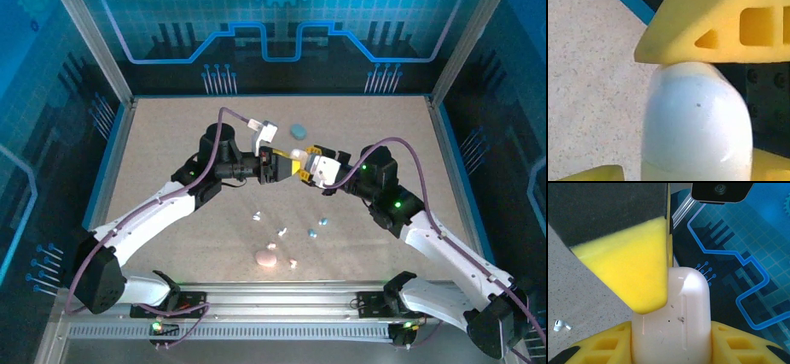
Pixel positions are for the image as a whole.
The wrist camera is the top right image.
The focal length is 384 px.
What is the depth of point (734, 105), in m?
0.082
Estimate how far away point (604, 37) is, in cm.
58.0
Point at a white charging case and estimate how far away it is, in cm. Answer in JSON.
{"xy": [697, 146], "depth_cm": 7.5}
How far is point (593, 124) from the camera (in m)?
0.468
